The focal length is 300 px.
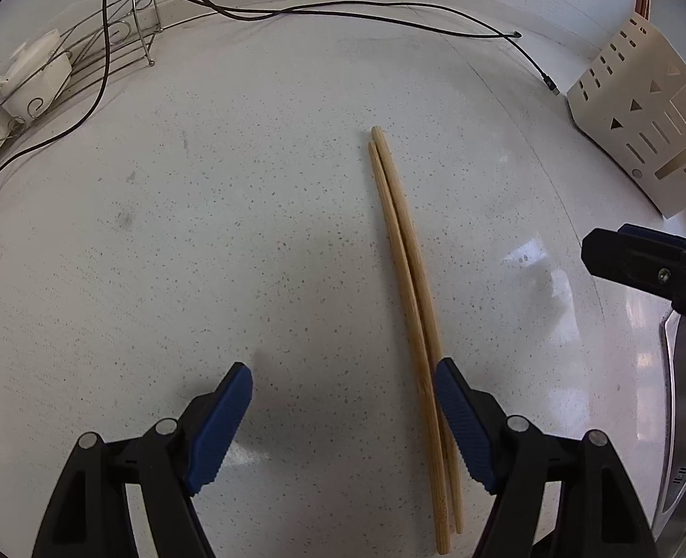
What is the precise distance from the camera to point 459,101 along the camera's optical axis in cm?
19.9

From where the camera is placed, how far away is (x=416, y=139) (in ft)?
0.59

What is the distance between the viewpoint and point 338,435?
12.7cm

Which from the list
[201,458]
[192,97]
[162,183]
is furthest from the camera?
[192,97]

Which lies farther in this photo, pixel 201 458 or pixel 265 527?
pixel 265 527

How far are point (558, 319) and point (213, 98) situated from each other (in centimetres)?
28.4

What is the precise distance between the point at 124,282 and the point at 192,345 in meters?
0.06

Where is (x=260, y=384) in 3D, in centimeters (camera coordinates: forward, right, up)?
(13.0, -3.9, -4.9)

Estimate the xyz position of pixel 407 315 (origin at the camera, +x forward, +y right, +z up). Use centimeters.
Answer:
(14.5, 3.2, -1.8)

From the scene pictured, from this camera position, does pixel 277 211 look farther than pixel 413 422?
Yes

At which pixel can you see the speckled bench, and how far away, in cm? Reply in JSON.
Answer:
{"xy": [252, 237], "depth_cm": 15.0}

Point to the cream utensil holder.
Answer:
(652, 125)

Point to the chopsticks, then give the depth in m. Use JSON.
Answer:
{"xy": [411, 305], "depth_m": 0.144}

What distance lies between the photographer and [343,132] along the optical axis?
17.5 cm

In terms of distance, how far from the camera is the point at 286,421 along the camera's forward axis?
0.13 meters

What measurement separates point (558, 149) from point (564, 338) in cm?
17.4

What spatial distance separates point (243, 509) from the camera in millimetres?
111

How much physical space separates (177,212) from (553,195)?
26.1cm

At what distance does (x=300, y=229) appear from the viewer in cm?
15.3

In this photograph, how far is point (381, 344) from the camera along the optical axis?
0.14 meters
